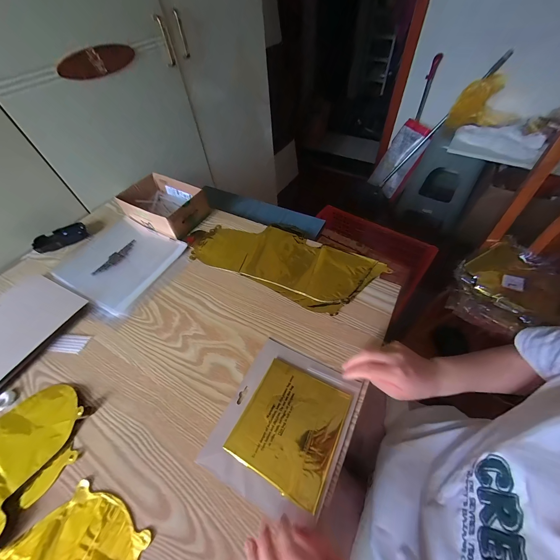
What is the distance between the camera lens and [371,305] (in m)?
0.45

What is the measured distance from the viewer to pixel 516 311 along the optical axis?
693mm

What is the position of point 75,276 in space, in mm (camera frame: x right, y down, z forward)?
(-446, -7, 530)

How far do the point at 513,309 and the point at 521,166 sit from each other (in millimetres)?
1295

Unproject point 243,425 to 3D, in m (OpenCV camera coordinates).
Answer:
(-0.051, 0.201, 0.338)

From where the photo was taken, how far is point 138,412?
1.205 feet

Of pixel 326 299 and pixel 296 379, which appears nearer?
pixel 296 379

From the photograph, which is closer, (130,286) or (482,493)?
(482,493)

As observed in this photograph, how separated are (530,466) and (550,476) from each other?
0.042ft

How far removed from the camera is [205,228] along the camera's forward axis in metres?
0.61

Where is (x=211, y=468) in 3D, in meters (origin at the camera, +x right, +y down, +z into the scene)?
(-0.089, 0.246, 0.319)

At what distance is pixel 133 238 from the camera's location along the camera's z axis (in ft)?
1.94

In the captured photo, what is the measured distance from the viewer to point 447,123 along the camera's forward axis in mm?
1673

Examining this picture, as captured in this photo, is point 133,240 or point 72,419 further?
point 133,240

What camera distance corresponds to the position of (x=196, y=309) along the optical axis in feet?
1.54

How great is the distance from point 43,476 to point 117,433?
0.09 m

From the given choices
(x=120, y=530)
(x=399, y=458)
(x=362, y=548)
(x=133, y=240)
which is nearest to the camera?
(x=120, y=530)

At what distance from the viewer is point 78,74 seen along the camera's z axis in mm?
566

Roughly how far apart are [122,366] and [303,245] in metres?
0.41

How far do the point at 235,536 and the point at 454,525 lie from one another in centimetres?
23.5

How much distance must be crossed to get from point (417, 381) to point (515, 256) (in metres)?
0.74

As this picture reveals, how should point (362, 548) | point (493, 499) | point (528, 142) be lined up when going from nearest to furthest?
point (493, 499)
point (362, 548)
point (528, 142)

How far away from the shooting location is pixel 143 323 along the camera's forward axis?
0.46 meters
